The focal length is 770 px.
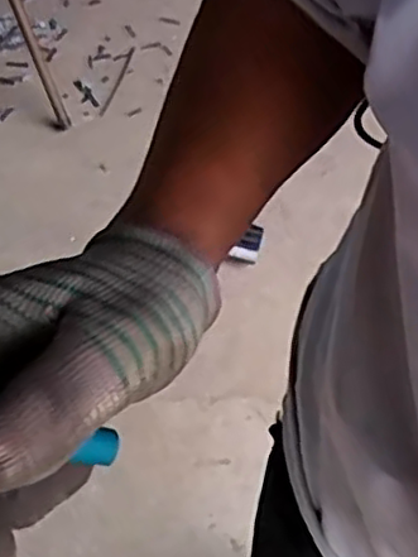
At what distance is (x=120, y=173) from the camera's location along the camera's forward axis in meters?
1.725

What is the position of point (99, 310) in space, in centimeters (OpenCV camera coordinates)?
(-3.4, 1.0, 23.4)

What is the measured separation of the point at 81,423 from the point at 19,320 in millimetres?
43

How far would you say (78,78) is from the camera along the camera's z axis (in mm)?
1823

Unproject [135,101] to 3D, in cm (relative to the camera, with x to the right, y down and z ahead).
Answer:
(-17.7, -41.9, 181.1)

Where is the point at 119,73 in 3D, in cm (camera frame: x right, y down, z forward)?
(-22.1, -49.8, 185.4)

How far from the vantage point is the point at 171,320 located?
0.248m

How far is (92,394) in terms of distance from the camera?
21.6cm

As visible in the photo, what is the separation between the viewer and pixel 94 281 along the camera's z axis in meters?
0.244

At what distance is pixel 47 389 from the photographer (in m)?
0.210

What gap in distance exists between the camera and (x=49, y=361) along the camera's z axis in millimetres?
219

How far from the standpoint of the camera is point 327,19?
13.66 inches

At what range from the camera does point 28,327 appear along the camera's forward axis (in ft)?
0.772
